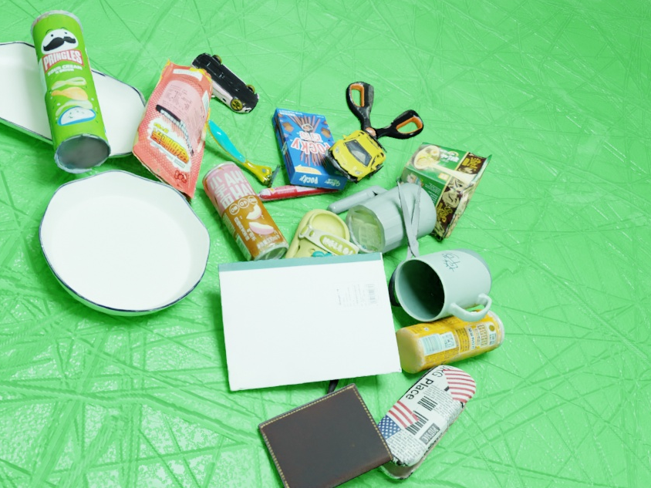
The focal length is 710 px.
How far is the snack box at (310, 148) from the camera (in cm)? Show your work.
Opposite edges: (275, 109), (343, 188)
Real size ≈ 15.8 cm
Apparent size = √((343 − 275)² + (188 − 109)²) = 104 px
Distance = focal length × real size ÷ apparent size = 710 × 15.8 ÷ 104 = 107.9 cm
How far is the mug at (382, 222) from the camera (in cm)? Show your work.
Opposite edges: (347, 227), (434, 204)
Real size ≈ 12.9 cm
Apparent size = √((434 − 347)² + (227 − 204)²) = 90 px
Distance = focal length × real size ÷ apparent size = 710 × 12.9 ÷ 90 = 101.8 cm
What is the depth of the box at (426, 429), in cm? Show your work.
Opposite edges: (458, 368), (380, 468)
Real size ≈ 14.8 cm
Apparent size = √((458 − 380)² + (468 − 368)²) = 127 px
Distance = focal length × real size ÷ apparent size = 710 × 14.8 ÷ 127 = 82.7 cm
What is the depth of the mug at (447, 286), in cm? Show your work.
Opposite edges: (393, 285), (491, 285)
Real size ≈ 12.7 cm
Apparent size = 491 − 393 = 98 px
Distance = focal length × real size ÷ apparent size = 710 × 12.7 ÷ 98 = 92.0 cm
